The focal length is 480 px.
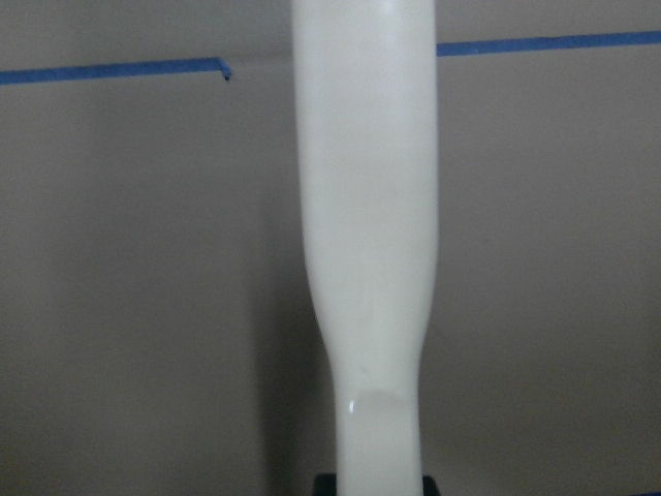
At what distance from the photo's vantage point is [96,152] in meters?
0.37

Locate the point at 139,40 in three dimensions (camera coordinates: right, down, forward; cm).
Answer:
(-14.7, -15.7, 36.5)

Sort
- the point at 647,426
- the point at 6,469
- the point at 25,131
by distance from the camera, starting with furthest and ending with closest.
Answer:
the point at 647,426
the point at 6,469
the point at 25,131

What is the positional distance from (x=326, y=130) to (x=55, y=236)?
32.8 centimetres

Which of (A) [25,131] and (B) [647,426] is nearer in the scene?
(A) [25,131]

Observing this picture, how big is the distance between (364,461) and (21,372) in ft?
1.19

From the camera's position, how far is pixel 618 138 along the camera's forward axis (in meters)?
0.40

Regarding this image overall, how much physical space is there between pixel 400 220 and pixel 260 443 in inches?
13.06

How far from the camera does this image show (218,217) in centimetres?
38.2

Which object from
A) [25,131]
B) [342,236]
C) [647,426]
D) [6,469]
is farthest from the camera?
[647,426]

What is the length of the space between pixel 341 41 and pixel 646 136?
1.230ft

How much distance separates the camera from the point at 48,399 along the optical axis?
389 mm

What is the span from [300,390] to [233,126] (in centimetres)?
22.2

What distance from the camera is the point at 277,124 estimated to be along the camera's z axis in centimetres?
37.7

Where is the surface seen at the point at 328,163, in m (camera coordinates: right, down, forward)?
(-0.001, -0.023, 0.131)

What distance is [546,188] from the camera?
396mm

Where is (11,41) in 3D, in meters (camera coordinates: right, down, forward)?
(-0.242, -0.155, 0.359)

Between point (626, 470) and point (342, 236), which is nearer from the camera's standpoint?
point (342, 236)

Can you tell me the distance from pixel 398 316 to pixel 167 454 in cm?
34.5

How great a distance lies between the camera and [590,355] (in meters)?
0.41

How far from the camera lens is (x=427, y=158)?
135mm

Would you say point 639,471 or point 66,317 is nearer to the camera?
point 66,317

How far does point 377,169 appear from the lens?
12.9cm
